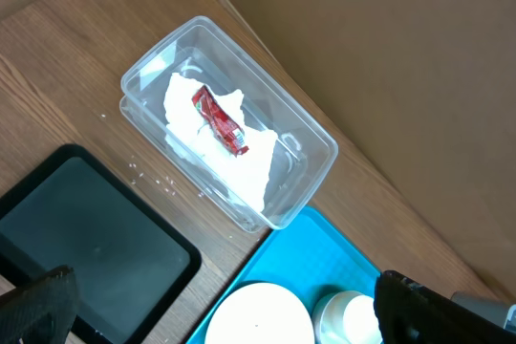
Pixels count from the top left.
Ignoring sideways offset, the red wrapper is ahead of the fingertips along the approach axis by forty-four centimetres.
